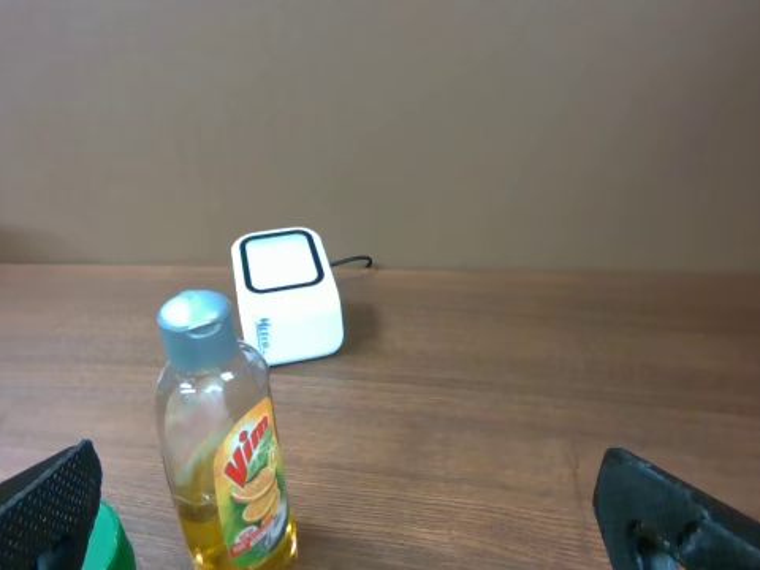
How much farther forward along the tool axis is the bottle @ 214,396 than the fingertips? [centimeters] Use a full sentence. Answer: In the gripper's forward direction, the gap from the tips to the bottle @ 214,396 measures 11.5 cm.
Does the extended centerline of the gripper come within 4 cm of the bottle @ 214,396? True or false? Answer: False.
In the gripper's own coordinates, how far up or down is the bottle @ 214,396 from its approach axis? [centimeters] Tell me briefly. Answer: It's 7.0 cm down in the gripper's frame.
